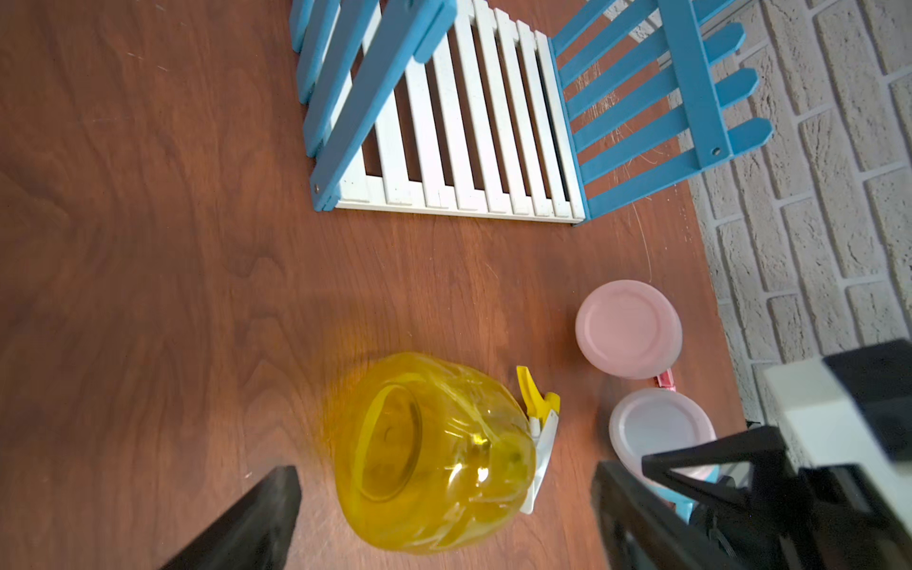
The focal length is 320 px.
**Question:** Are you pointing at the yellow container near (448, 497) closely enough that the miss is under 2.2cm?
Options: No | Yes
**Answer:** No

